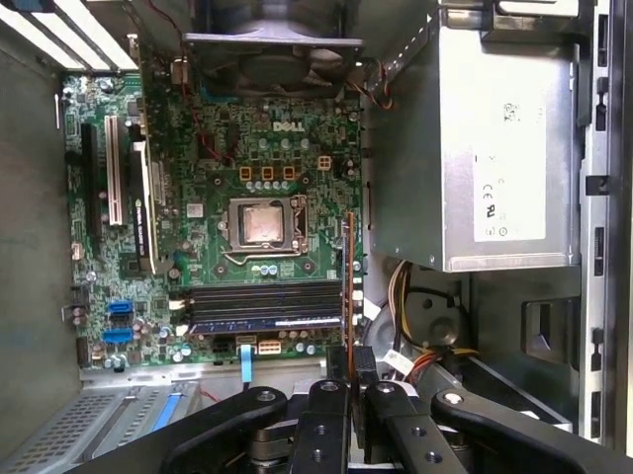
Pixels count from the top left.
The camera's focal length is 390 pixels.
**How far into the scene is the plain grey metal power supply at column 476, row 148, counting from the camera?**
Around 0.210 meters.

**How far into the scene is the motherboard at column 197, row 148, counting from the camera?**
Around 0.330 meters.

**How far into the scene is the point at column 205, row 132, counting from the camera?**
Around 0.329 meters.

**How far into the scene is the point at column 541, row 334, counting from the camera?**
Around 0.225 meters.

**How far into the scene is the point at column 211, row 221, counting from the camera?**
Around 0.334 meters.

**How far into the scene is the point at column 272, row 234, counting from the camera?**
Around 0.336 meters.

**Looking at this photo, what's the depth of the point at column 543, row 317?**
Close to 0.225 meters.

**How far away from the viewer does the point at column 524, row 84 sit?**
I'd estimate 0.211 meters.

